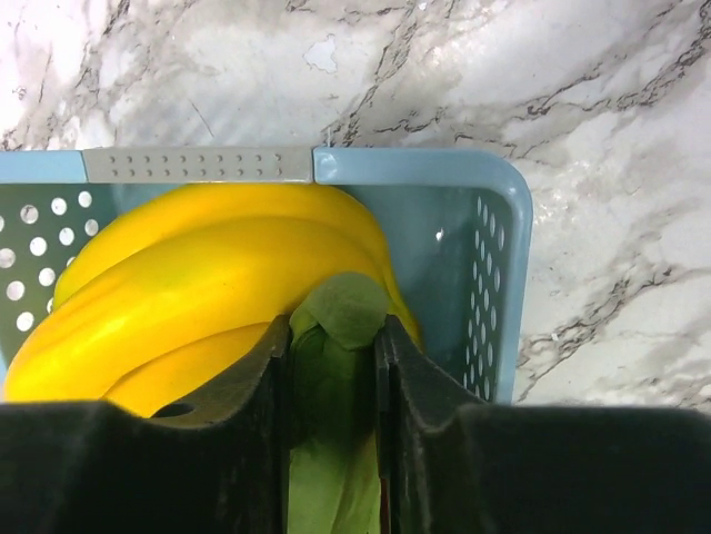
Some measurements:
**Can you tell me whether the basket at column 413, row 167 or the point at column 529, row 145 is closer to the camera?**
I'd say the basket at column 413, row 167.

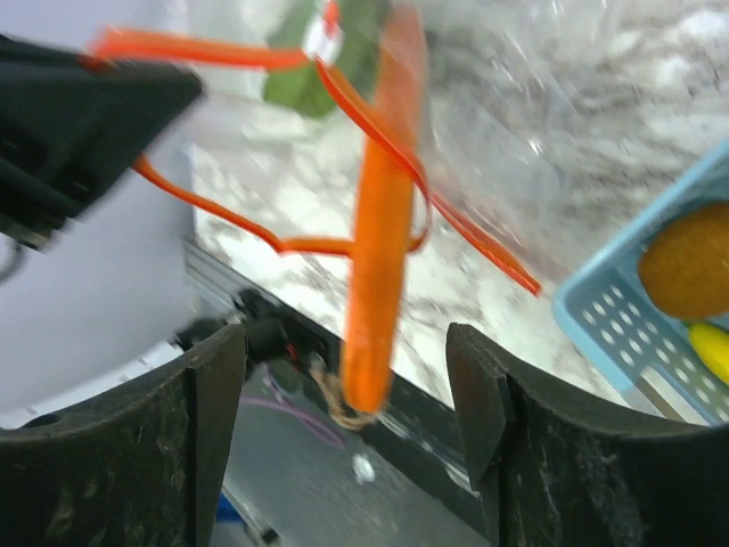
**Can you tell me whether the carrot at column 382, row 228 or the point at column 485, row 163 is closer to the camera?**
I'd say the carrot at column 382, row 228.

